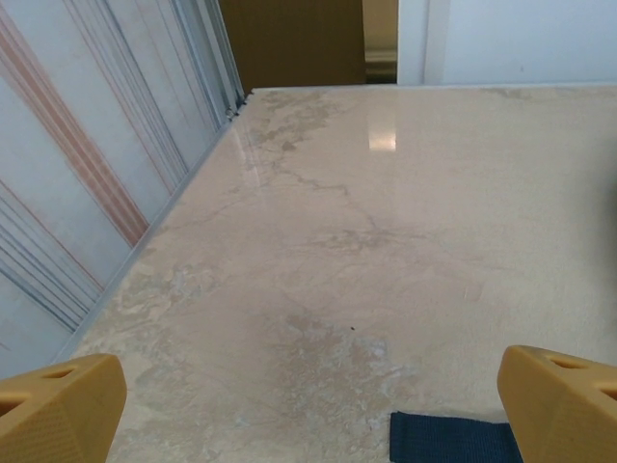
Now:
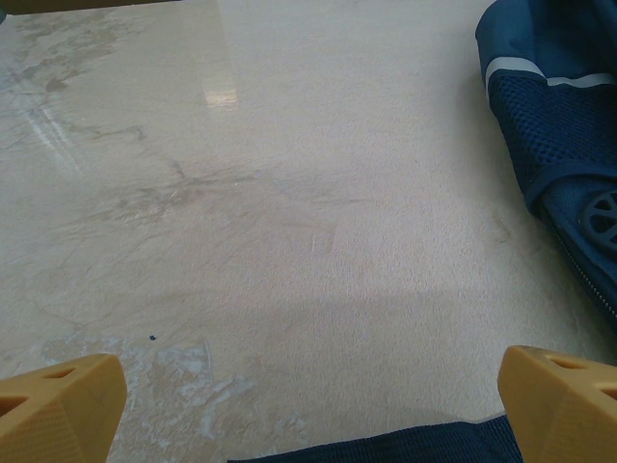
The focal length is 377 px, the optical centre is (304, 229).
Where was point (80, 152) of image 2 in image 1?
[305, 198]
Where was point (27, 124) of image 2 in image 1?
[271, 172]
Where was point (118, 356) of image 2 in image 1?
[330, 334]
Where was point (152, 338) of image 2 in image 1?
[352, 328]
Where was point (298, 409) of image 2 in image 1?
[445, 395]
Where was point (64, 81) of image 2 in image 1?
[293, 144]
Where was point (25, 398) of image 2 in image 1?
on the gripper
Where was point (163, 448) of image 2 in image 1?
[357, 393]
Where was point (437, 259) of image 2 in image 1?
[562, 324]
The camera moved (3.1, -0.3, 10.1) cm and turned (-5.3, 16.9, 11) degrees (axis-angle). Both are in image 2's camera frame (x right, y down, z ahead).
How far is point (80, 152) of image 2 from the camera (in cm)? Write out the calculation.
In image 1: (305, 198)
Lens distortion: small
Corrected for the turn = (305, 198) rotated by (5.3, -16.9, -11) degrees = (181, 172)
Disparity in x = 181 - 80 = 101 px
Pixels from centre = 181 - 304 = -123 px
Depth = (focal length · move right - pixels from centre · move ahead) / disparity = (377 · 3.1 - (-123) · 10.1) / 101 = (1168.7 - (-1242.3)) / 101 = 2411 / 101 = 23.9 cm
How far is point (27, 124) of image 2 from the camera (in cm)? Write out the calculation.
In image 1: (271, 172)
Lens distortion: small
Corrected for the turn = (271, 172) rotated by (5.3, -16.9, -11) degrees = (136, 149)
Disparity in x = 136 - 27 = 109 px
Pixels from centre = 136 - 304 = -168 px
Depth = (focal length · move right - pixels from centre · move ahead) / disparity = (377 · 3.1 - (-168) · 10.1) / 109 = (1168.7 - (-1696.8)) / 109 = 2865.5 / 109 = 26.3 cm
